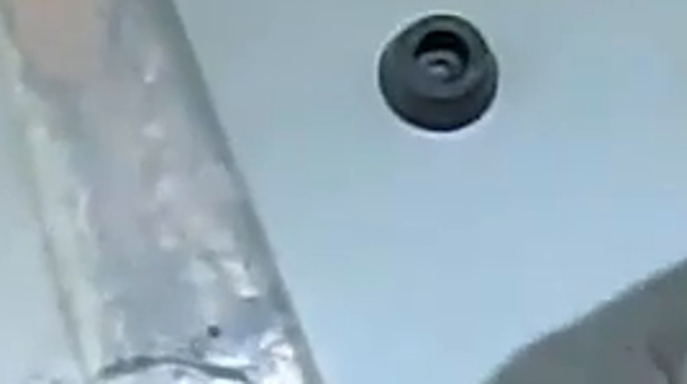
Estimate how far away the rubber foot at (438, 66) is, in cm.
34.9
